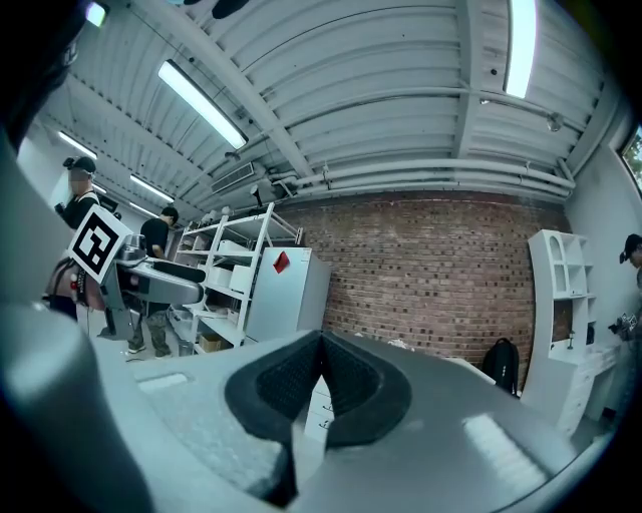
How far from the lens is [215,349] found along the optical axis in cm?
141.0

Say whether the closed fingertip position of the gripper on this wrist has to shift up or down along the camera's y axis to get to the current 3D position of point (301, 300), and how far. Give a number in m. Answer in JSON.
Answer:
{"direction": "down", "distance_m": 0.267}

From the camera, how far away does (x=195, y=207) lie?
10.954 feet

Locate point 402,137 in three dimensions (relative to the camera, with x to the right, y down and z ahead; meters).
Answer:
(0.913, -1.347, 1.325)

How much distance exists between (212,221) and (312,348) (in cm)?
299.2

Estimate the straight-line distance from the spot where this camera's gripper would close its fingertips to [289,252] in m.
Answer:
1.18

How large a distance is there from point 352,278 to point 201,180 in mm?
3184

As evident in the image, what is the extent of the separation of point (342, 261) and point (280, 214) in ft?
4.39

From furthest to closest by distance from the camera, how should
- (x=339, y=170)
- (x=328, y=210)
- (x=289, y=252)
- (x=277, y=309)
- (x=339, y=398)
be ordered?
(x=328, y=210) → (x=339, y=170) → (x=289, y=252) → (x=277, y=309) → (x=339, y=398)

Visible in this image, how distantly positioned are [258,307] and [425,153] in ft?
8.16

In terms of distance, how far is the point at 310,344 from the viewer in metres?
0.09

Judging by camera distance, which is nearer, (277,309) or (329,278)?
(277,309)

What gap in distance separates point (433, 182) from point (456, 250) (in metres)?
0.79

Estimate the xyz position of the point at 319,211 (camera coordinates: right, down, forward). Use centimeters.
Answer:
(-2.9, -63.5, 207.0)

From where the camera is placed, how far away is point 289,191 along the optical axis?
2062mm

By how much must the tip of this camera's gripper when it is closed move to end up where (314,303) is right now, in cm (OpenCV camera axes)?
(-5.6, 35.4, 120.1)

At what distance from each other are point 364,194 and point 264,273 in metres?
1.55

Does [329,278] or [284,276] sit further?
[329,278]

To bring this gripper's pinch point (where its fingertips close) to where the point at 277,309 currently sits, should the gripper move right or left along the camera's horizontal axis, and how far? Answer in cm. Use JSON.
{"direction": "left", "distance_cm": 34.2}

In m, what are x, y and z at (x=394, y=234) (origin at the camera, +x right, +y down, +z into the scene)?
(0.803, -0.244, 1.562)

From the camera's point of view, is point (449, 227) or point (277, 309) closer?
point (277, 309)

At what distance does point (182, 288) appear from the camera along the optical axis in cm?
13.3

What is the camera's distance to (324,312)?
1.61 meters

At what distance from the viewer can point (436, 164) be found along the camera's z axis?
3.783 feet

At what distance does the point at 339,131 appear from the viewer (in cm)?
143.0

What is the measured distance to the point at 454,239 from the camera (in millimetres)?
1281

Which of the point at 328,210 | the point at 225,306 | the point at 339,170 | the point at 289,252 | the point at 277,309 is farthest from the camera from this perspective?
the point at 225,306
